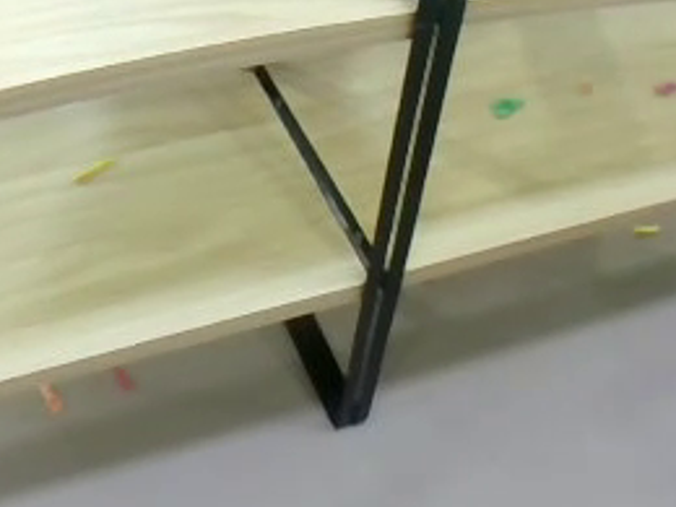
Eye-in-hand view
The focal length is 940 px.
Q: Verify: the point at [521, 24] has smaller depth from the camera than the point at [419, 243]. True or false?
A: False
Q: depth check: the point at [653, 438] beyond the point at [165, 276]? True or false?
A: True
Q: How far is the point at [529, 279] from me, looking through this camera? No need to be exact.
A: About 747 mm
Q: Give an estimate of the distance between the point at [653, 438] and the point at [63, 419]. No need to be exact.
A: About 428 mm
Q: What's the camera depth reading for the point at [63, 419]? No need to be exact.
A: About 622 mm
